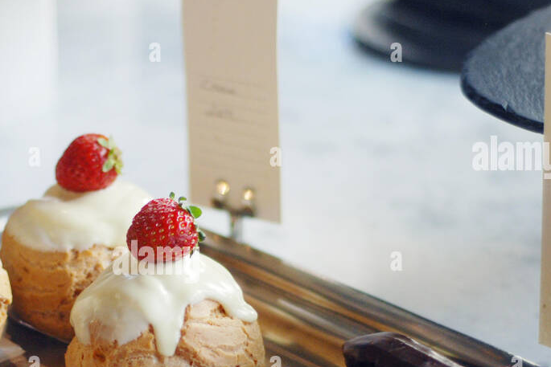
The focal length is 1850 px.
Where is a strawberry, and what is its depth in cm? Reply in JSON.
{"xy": [165, 230], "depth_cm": 72.7}
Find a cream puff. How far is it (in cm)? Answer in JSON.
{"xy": [163, 326], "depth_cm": 72.4}
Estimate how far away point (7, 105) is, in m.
1.053
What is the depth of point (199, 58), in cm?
83.6
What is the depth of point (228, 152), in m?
0.846
